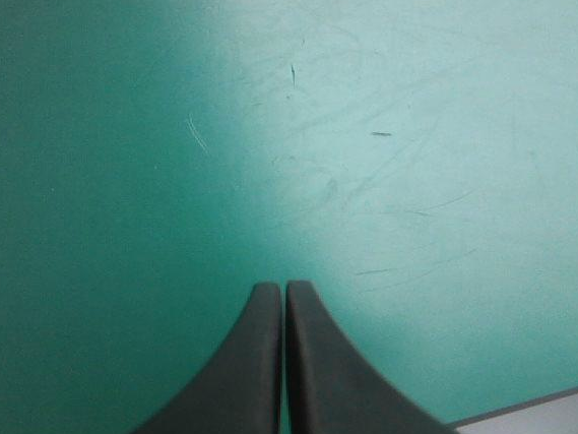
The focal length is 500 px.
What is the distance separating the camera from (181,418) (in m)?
0.07

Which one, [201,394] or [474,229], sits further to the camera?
[474,229]

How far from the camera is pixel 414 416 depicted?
6.8 centimetres

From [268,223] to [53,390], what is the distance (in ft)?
0.38

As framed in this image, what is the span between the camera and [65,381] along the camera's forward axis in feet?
0.72

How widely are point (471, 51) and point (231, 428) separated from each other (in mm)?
210

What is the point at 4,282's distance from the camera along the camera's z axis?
22.5 centimetres

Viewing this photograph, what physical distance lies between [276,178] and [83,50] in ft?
0.36

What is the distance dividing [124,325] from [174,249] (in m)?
0.04

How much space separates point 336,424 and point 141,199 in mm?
178

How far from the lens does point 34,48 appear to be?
0.23 metres

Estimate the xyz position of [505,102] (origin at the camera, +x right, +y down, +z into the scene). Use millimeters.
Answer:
(96, -51, 223)

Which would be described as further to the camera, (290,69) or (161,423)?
(290,69)

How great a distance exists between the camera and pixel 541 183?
22.1 cm

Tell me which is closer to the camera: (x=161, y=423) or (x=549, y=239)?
(x=161, y=423)

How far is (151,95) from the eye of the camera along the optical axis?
0.748 feet

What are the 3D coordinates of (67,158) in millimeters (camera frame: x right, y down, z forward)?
(-101, -27, 227)

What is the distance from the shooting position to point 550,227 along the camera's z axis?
220 millimetres

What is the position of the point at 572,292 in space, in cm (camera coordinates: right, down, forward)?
(11.9, 3.1, 21.8)

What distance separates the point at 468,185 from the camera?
22.2 centimetres

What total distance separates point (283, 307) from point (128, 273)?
0.447ft
